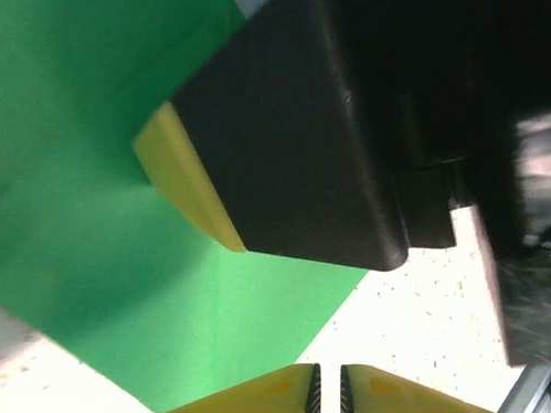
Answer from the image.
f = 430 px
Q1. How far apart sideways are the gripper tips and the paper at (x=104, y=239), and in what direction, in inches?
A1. For the paper at (x=104, y=239): 2.3 in to the left.

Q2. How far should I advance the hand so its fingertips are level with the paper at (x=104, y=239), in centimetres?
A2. Roughly 2.9 cm.

